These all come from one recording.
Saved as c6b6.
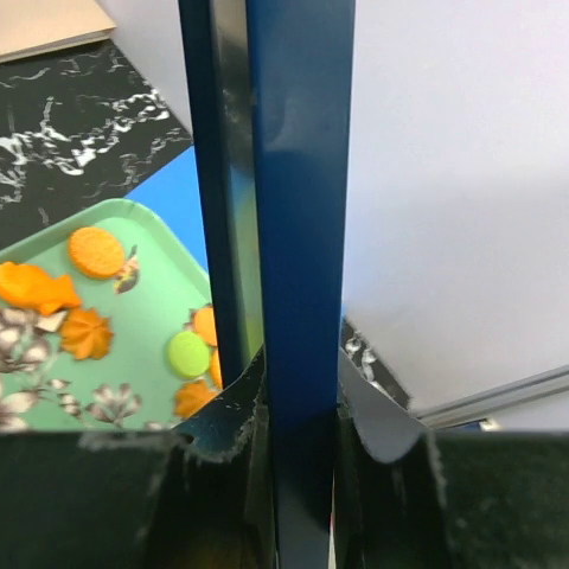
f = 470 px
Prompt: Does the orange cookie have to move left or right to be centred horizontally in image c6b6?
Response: Right.

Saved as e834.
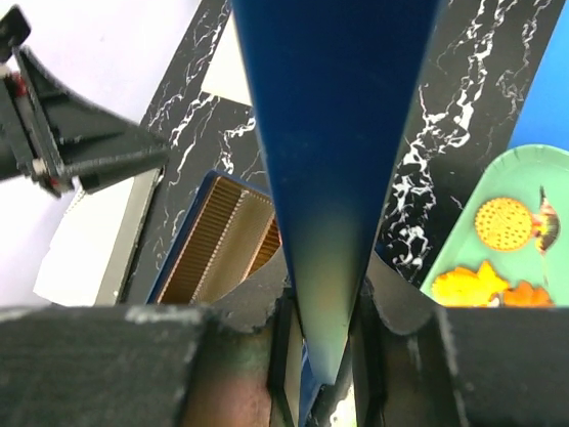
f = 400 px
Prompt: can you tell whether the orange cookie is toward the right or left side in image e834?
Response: Right.

